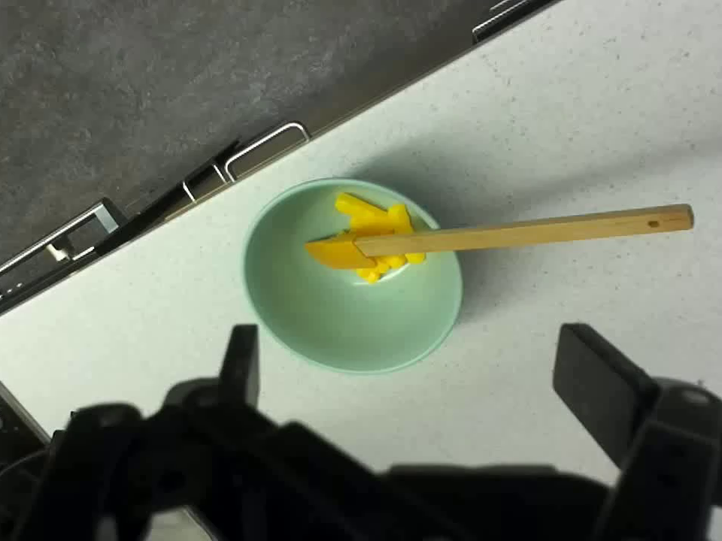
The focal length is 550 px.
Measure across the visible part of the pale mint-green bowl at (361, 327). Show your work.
Actual size ≈ 16.2 cm
Edges: (246, 241), (457, 311)
Apparent size = sqrt((457 - 246)^2 + (311 - 241)^2) = 222 px
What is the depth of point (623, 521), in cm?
7.4
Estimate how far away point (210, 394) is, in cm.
11.6
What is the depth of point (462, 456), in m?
0.573
